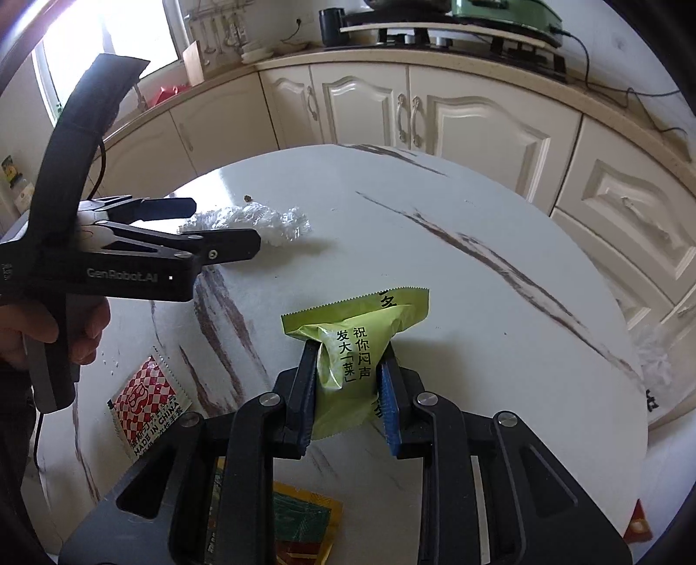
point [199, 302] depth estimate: 17.3 centimetres
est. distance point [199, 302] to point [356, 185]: 16.4 centimetres
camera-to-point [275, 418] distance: 7.0 centimetres
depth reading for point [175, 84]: 98.2 centimetres
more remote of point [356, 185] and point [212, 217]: point [356, 185]
